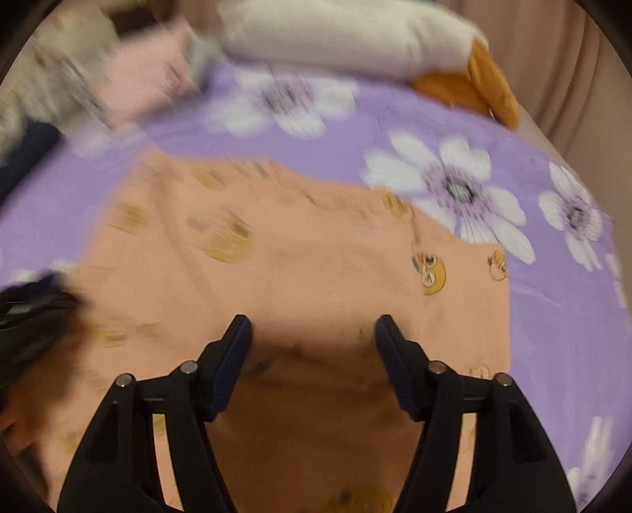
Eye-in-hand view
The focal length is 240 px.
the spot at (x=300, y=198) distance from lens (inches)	6.8
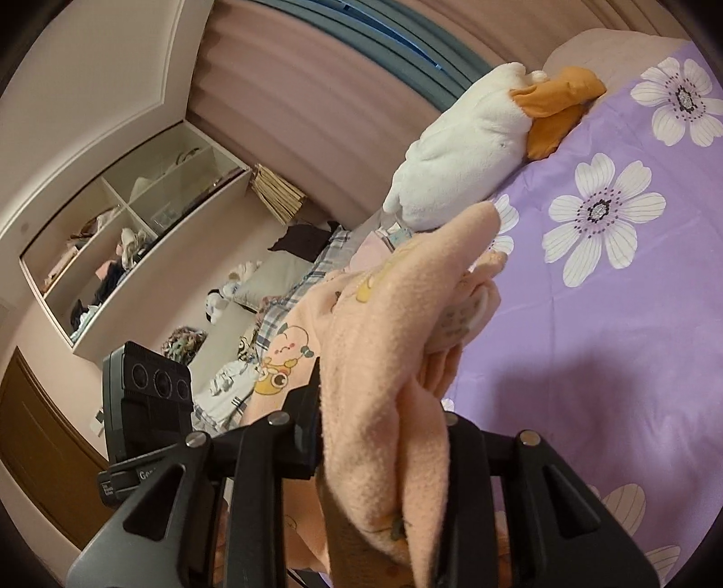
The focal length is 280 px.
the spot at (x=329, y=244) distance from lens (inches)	61.8
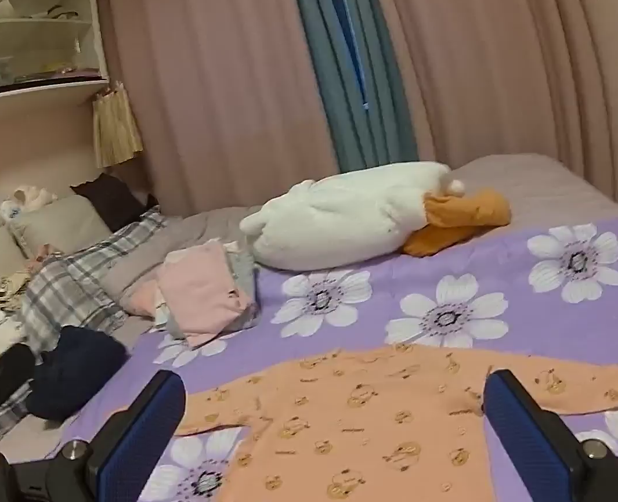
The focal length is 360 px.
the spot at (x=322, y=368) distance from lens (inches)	23.7
